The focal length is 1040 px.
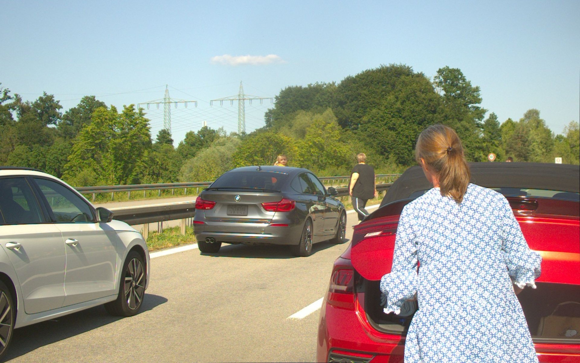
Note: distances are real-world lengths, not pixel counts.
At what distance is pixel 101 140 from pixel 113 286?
65816 mm

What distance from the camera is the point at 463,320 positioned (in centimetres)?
383

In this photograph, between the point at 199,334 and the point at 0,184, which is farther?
the point at 199,334

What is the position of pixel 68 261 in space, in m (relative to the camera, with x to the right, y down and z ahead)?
(-1.83, 0.69, 8.63)

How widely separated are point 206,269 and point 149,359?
6570 millimetres

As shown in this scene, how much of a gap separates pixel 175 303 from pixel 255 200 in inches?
201

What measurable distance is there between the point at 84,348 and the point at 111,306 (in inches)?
43.7

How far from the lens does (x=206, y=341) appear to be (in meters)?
8.92

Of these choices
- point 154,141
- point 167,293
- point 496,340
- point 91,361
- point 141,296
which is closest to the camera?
point 496,340

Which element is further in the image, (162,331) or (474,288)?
(162,331)

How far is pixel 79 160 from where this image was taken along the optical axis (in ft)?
246

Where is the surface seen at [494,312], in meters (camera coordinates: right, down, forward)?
(0.77, 0.50, 3.86)

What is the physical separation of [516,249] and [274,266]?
11.5 metres

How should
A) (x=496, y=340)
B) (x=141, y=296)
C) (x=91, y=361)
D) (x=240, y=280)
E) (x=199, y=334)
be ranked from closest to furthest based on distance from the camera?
(x=496, y=340), (x=91, y=361), (x=199, y=334), (x=141, y=296), (x=240, y=280)

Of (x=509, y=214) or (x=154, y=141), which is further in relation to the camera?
(x=154, y=141)

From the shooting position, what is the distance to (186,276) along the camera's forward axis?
45.2 ft

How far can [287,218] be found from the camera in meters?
16.2

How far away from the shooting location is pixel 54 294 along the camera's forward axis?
837 cm

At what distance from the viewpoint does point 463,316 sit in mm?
3851

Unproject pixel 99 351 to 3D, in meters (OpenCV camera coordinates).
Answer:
(-1.53, 1.39, 8.39)

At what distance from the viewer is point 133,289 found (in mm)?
9975

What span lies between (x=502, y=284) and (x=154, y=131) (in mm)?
70692

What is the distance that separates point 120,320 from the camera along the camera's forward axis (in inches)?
391
